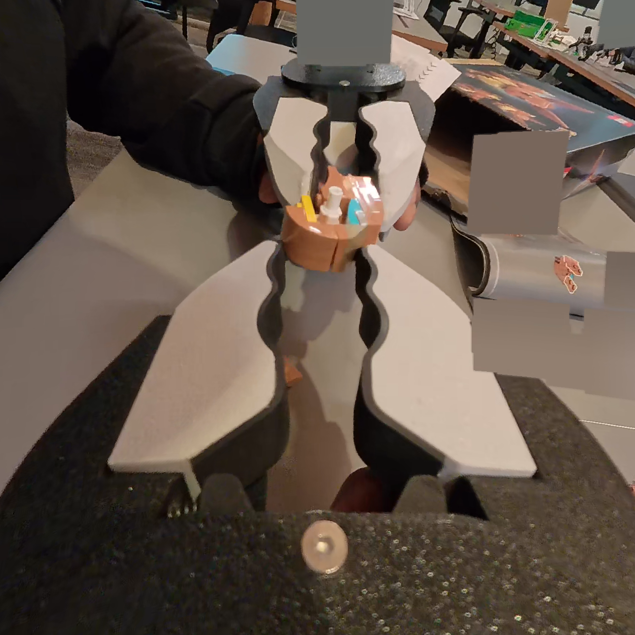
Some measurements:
1. the camera and pixel (163, 285) more than 0.1m apart? Reply YES or NO.
YES
2. the camera and the rolled instruction booklet seen at (532, 270) more than 0.12m apart? Reply YES or NO.
YES
3. the camera and the set box seen at (538, 109) more than 0.7m apart? Reply YES or NO.
NO
4. the camera and pixel (584, 231) more than 0.81m apart? Reply YES or NO.
NO
5. the camera and pixel (215, 395) more than 0.18m apart? Reply YES or NO.
NO
6. the camera and pixel (308, 175) more than 0.26m apart? Reply YES or NO.
NO
7. what is the distance from camera to pixel (248, 435) minus the distance to pixel (165, 585)
Tell me briefly.
Around 0.021m, I think.
8. Distance of pixel (554, 115) from the lens? Tell me briefly.
Somewhere near 0.426m.
